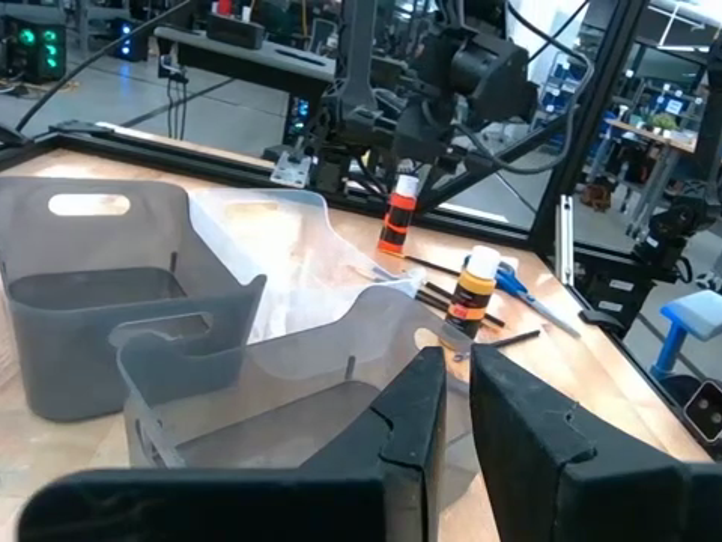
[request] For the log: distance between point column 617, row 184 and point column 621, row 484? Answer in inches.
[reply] 172.7 inches.
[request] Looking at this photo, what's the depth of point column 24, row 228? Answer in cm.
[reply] 40.5 centimeters.
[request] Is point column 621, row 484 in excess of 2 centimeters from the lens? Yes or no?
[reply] Yes.
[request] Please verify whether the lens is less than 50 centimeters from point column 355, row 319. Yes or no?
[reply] Yes.
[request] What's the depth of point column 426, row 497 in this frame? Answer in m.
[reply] 0.061 meters.
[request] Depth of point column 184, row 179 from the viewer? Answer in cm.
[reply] 76.3 centimeters.
